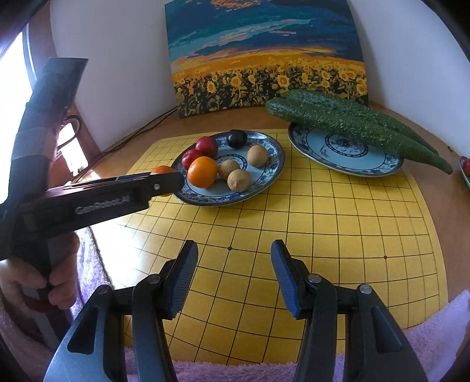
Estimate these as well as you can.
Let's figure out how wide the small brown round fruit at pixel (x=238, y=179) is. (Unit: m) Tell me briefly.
My estimate is 0.024 m.

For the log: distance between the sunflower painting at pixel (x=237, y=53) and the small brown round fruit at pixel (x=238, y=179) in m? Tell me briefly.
roughly 0.351 m

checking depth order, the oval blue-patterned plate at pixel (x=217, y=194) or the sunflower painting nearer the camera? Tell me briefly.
Should be the oval blue-patterned plate.

